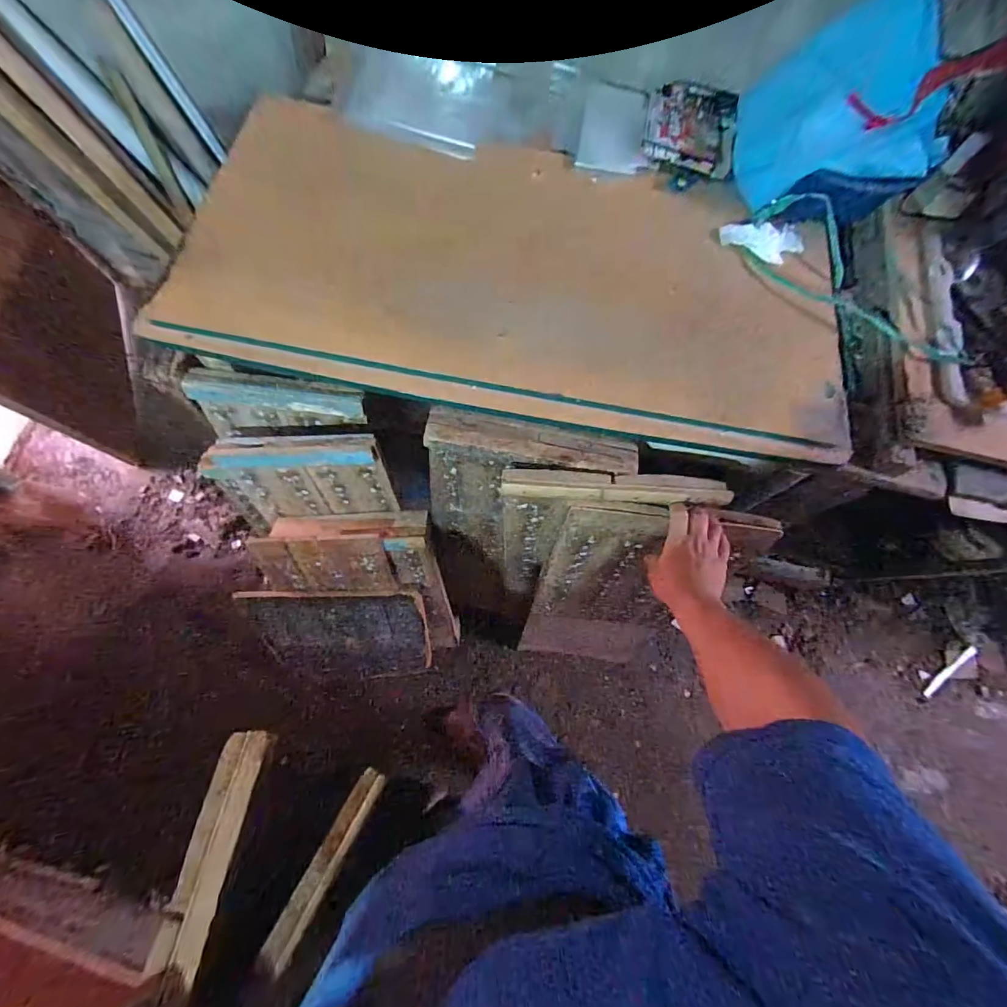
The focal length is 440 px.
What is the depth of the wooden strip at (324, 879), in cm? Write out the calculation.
Opposite edges: (378, 771), (268, 971)
True size: about 22.2 cm
Apparent size = sqrt((378 - 268)^2 + (971 - 771)^2) = 228 px
Distance = focal length * true size / apparent size = 440 * 22.2 / 228 = 42.8 cm
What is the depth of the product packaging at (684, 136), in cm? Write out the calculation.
Opposite edges: (696, 84), (684, 172)
True size: about 15.9 cm
Apparent size = sqrt((696 - 684)^2 + (172 - 84)^2) = 89 px
Distance = focal length * true size / apparent size = 440 * 15.9 / 89 = 78.6 cm
